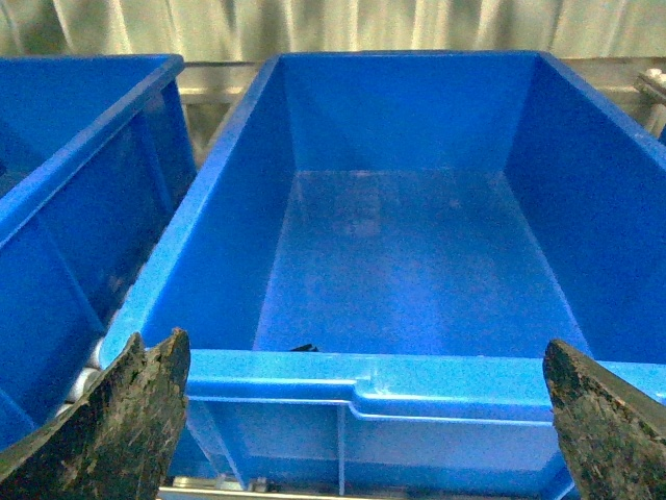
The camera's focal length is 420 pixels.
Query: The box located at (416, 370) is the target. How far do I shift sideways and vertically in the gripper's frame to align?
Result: right by 2.5 cm / down by 5.3 cm
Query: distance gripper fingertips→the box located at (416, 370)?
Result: 7.3 cm
